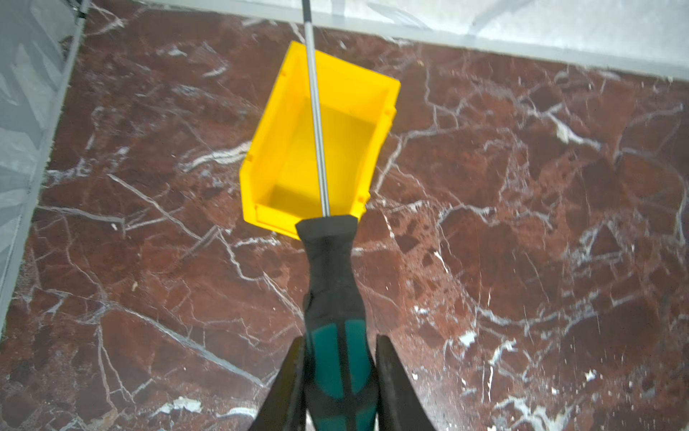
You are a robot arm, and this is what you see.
Prompt: Point to a yellow bin.
Response: (x=257, y=179)

Prompt: Quick one: depth of the surface at (x=571, y=174) (m)?
Response: 0.327

